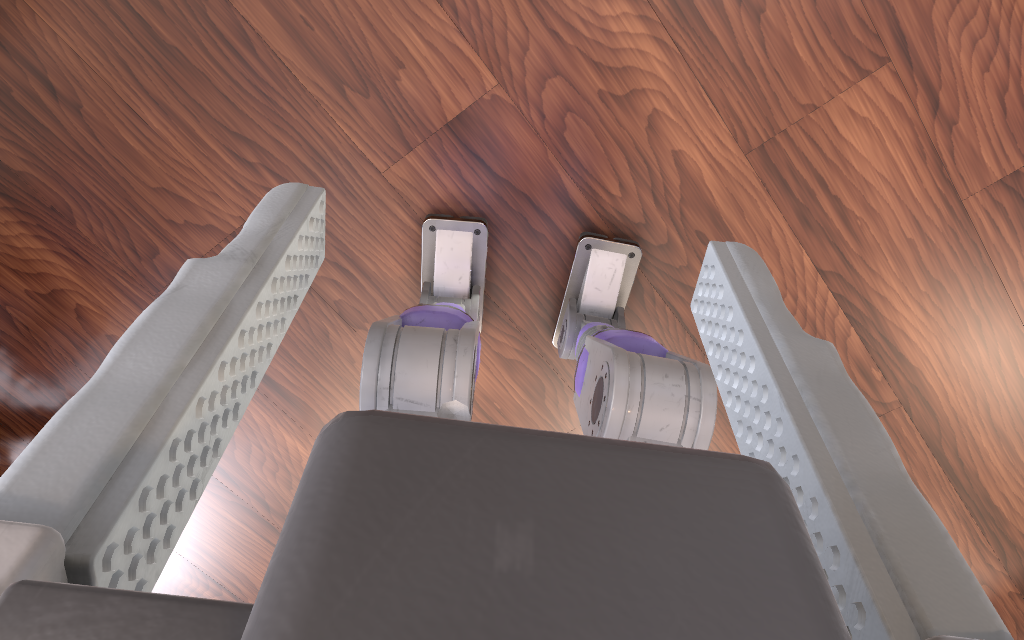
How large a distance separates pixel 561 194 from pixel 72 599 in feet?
3.152

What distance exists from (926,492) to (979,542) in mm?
161

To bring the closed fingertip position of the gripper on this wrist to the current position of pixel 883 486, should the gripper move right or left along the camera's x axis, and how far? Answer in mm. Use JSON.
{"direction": "right", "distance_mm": 48}

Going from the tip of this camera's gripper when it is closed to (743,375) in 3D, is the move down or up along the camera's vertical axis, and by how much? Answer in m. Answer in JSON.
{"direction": "down", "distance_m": 0.025}

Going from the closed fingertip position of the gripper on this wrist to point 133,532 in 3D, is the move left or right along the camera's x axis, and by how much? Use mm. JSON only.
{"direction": "left", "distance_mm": 41}

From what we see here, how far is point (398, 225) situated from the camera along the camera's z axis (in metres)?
1.027

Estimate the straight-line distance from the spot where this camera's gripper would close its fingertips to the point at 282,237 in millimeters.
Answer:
51

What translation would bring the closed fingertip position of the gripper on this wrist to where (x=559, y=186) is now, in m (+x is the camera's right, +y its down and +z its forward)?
(0.060, -0.155, 0.825)

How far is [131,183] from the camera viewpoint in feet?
3.299

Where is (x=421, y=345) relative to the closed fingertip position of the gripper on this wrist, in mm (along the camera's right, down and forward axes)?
(-76, 37, 478)

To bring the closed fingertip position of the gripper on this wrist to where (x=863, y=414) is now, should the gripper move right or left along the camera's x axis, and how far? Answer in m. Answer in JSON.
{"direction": "right", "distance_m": 0.051}

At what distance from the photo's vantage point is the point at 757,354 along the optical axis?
5.08 inches

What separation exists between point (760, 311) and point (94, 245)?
110.4 cm

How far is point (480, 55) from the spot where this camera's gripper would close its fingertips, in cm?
80.0

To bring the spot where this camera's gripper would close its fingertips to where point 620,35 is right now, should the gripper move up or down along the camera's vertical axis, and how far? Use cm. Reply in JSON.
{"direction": "up", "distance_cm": 31.2}

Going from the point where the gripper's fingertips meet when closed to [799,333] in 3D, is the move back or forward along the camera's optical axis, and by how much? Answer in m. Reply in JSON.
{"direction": "back", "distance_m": 0.035}

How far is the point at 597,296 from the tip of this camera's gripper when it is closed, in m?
0.862

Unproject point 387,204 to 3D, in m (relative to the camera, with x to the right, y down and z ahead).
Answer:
(-0.162, -0.150, 1.012)

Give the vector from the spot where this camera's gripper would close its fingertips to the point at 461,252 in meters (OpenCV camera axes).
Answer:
(-0.066, -0.072, 0.840)

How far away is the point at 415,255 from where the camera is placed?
1049 millimetres
